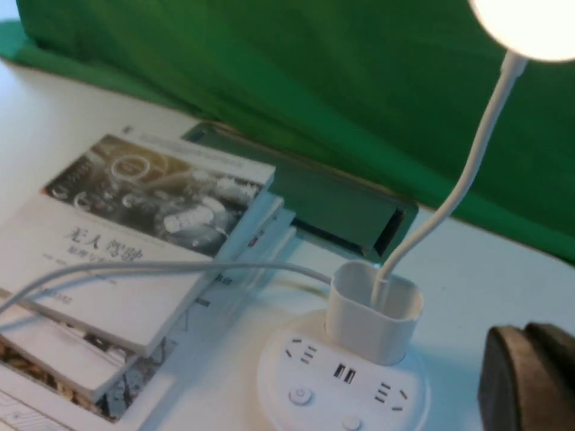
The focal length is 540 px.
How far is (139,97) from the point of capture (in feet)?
2.270

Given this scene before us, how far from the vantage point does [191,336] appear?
47.7 cm

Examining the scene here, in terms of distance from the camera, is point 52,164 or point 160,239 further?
point 52,164

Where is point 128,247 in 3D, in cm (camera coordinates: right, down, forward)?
(-13.2, 2.7, 46.5)

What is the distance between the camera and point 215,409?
430mm

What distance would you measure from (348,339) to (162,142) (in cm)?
28.5

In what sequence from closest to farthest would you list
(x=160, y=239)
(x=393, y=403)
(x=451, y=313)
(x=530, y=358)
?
(x=530, y=358) < (x=393, y=403) < (x=160, y=239) < (x=451, y=313)

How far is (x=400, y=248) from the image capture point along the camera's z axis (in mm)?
398

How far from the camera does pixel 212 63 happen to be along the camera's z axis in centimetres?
62.7

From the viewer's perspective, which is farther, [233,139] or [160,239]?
[233,139]

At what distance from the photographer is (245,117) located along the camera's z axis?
666mm

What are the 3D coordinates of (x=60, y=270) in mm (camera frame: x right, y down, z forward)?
(-177, 44, 441)

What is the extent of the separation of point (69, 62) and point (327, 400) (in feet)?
1.760

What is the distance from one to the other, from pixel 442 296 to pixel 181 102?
0.385 meters

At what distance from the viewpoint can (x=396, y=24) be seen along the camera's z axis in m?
0.547

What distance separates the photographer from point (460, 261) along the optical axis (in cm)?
58.5

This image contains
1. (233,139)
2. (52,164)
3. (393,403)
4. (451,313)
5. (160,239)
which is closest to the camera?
(393,403)

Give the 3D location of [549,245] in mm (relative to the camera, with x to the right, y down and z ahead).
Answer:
(295, 33, 596)

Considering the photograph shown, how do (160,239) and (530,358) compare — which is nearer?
(530,358)

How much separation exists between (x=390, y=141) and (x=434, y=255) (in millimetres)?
144

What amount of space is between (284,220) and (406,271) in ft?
0.475

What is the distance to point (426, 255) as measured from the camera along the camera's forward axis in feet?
1.932

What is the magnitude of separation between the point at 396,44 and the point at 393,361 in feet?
1.057
